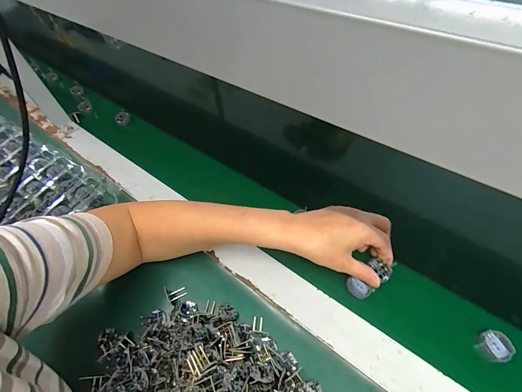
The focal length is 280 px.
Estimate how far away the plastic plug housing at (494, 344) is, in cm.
30.8
